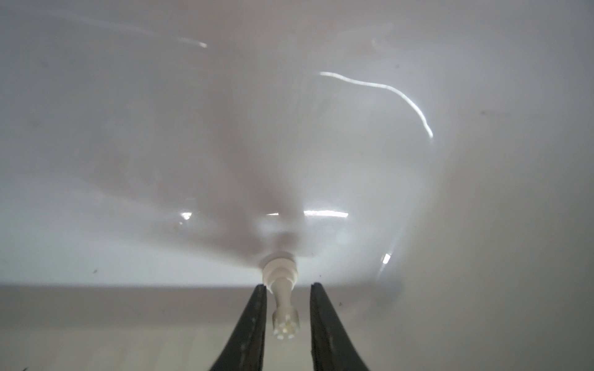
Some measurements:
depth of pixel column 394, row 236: 10.6 cm
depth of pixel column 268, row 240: 9.8 cm
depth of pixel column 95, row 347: 10.4 cm
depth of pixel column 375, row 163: 8.7 cm
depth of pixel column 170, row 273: 9.9 cm
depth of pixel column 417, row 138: 8.4 cm
